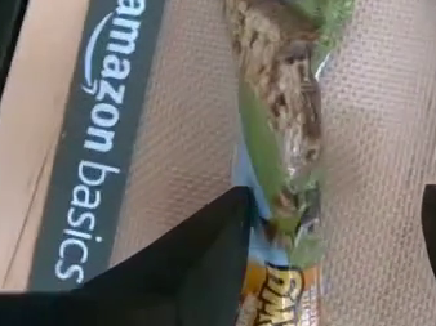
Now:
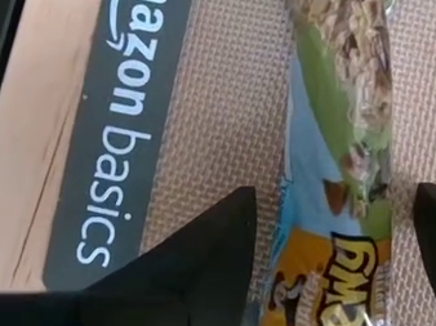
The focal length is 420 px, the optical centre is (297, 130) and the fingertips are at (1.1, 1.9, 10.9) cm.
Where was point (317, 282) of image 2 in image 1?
[253, 303]
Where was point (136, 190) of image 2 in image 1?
[106, 216]
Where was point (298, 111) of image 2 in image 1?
[240, 154]
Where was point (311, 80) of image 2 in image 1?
[248, 131]
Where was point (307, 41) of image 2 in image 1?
[245, 98]
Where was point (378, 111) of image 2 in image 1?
[305, 158]
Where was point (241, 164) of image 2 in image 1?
[196, 195]
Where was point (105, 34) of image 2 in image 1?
[81, 80]
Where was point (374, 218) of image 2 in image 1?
[300, 250]
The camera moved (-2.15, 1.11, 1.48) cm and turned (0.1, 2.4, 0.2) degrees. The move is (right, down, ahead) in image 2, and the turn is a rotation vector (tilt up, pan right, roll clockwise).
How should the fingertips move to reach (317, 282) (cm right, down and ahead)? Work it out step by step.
Same point in image 1: (253, 303)
Lens distortion: small
With the camera's turn undone = (253, 303) rotated by (-0.1, -2.4, -0.2) degrees = (236, 305)
Parallax in x = 236 - 317 = -81 px
Pixels from centre = 236 - 297 = -61 px
Depth = (focal length * move right - pixels from centre * move ahead) / parallax = (420 * (-2.15) - (-61) * 1.48) / (-81) = (-903 - (-90.28)) / (-81) = -812.72 / (-81) = 10.0 cm
Right of the camera = (x - centre x) * depth / focal length = (317 - 297) * 10.0 / 420 = 0.5 cm
Down from the camera = (y - centre y) * depth / focal length = (282 - 130) * 10.0 / 420 = 3.6 cm
From the fingertips = (right, down, depth) - fingertips = (0.5, 3.6, 10.0) - (1.1, 1.9, 10.9) = (-0.6, 1.7, -0.9) cm
Is that point where the fingertips would close? maybe
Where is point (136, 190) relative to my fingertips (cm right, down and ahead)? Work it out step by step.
Same point in image 1: (106, 216)
Lens distortion: small
With the camera's turn undone = (106, 216) rotated by (-0.1, -2.4, -0.2) degrees = (85, 219)
Parallax in x = 85 - 136 = -51 px
Pixels from centre = 85 - 297 = -212 px
Depth = (focal length * move right - pixels from centre * move ahead) / parallax = (420 * (-2.15) - (-212) * 1.48) / (-51) = (-903 - (-313.76)) / (-51) = -589.24 / (-51) = 11.6 cm
Right of the camera = (x - centre x) * depth / focal length = (136 - 297) * 11.6 / 420 = -4.4 cm
Down from the camera = (y - centre y) * depth / focal length = (190 - 130) * 11.6 / 420 = 1.7 cm
From the fingertips = (right, down, depth) - fingertips = (-4.4, 1.7, 11.6) - (1.1, 1.9, 10.9) = (-5.5, -0.2, 0.7) cm
Is that point where the fingertips would close? no
